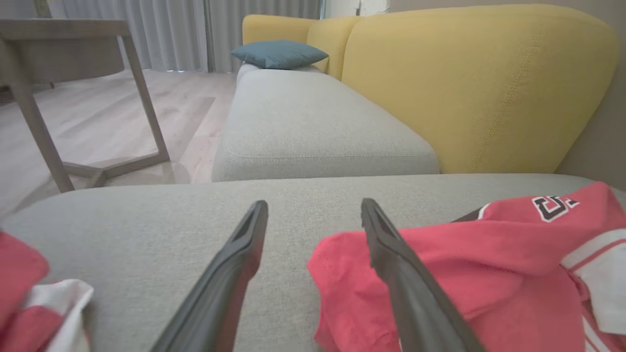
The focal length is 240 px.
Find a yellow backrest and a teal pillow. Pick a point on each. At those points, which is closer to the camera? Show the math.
Yellow backrest: pixel (490, 75), depth ≈ 50.9 cm
Teal pillow: pixel (270, 54), depth ≈ 141.8 cm
Compare the depths: 50.9 < 141.8
Closer: yellow backrest
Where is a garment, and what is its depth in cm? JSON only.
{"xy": [492, 257], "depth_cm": 14.7}
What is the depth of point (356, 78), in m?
1.223
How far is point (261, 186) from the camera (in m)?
0.347
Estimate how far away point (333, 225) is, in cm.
26.8
